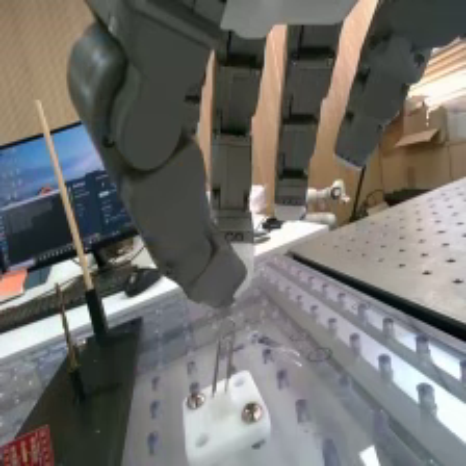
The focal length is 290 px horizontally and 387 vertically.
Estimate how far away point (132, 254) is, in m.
1.12
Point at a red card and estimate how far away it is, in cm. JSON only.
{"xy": [32, 448], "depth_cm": 12.7}
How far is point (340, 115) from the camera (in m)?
2.93
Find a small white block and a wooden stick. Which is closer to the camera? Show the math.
Small white block: at (215, 431), depth ≈ 13.1 cm
Wooden stick: at (71, 221), depth ≈ 25.9 cm
Comparison: 13.1 < 25.9
Closer: small white block
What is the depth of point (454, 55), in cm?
231.5
